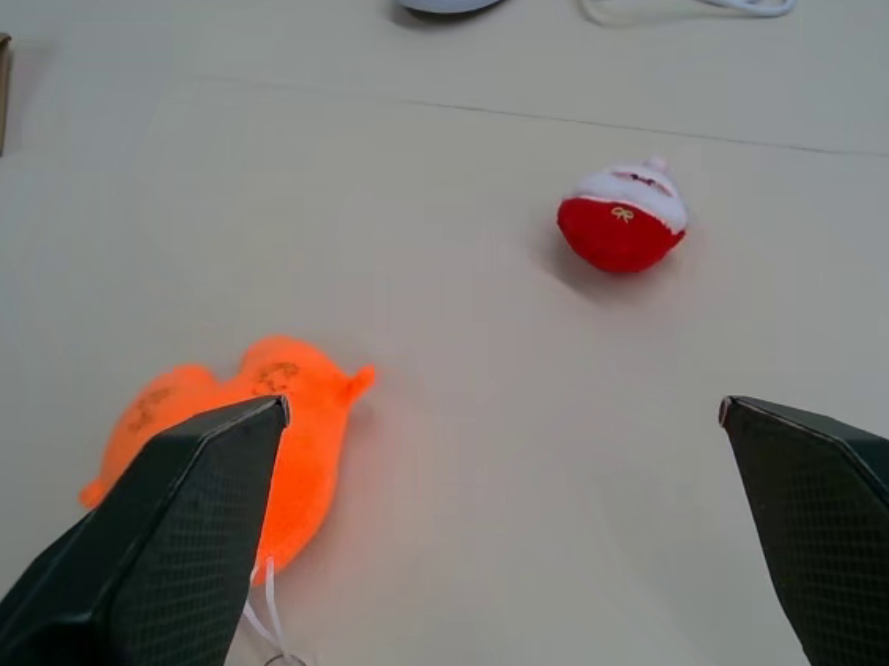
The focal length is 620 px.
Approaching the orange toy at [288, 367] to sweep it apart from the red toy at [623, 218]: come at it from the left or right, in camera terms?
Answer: Right.
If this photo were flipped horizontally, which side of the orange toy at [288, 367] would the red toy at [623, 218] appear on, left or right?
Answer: Left.
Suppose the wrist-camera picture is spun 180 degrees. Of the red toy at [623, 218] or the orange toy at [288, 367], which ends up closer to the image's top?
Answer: The orange toy.
